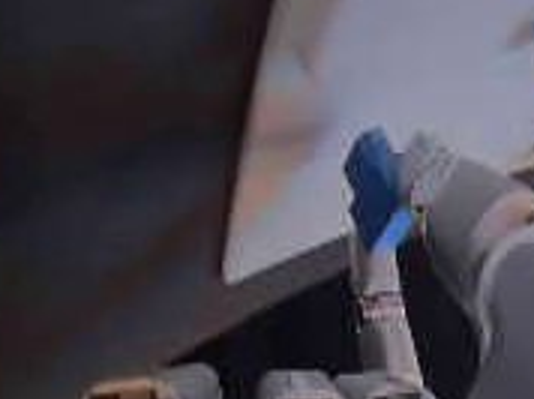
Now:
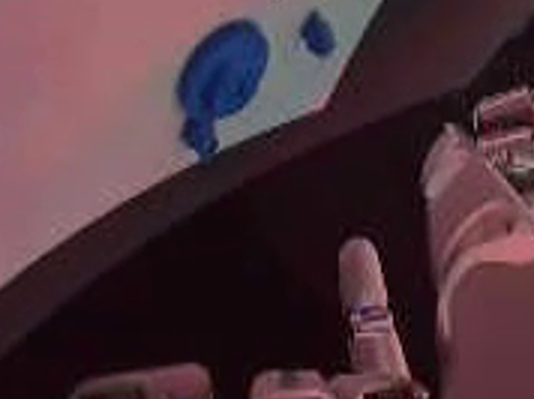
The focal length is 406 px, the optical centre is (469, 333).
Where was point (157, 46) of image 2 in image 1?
out of view
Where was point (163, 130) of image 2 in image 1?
[531, 142]
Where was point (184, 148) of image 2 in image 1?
[524, 161]
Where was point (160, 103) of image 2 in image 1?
out of view
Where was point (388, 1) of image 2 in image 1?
out of view
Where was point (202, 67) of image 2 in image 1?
out of view
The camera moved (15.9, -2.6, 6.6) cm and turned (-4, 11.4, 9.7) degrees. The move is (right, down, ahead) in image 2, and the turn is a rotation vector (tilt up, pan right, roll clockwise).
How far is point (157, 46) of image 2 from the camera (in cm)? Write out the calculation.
Same point in image 1: out of view, so can't triangulate
Depth by eye ≈ 14.7 cm
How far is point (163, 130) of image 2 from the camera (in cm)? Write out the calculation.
Same point in image 1: (531, 142)
Lens distortion: too large to triangulate
Depth by eye ≈ 19.6 cm
